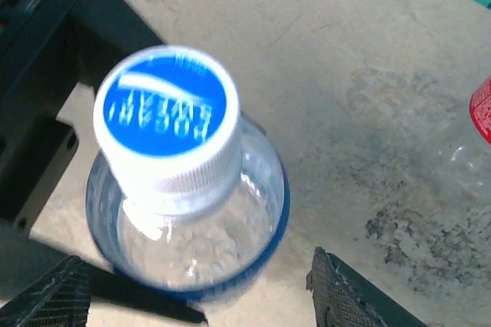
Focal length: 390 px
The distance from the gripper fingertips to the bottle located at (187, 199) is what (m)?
~0.024 m.
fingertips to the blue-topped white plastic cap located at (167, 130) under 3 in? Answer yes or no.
Yes.
